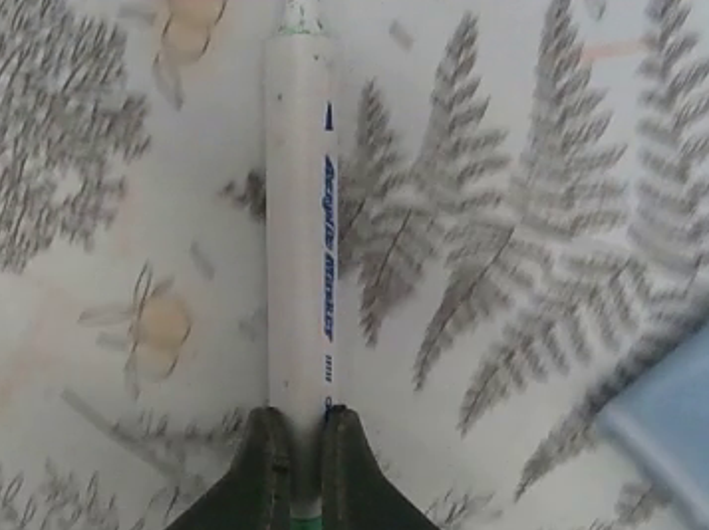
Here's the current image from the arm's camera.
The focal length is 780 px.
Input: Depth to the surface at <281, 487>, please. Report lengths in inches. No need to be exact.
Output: 4 inches
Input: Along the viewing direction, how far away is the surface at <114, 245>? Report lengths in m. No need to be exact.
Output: 0.15 metres
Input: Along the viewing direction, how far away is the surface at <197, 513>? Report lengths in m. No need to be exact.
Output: 0.09 metres
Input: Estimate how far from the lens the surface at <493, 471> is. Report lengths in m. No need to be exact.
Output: 0.15 metres
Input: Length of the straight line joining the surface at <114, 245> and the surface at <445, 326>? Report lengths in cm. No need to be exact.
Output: 7 centimetres
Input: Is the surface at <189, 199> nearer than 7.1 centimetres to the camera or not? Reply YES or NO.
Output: NO
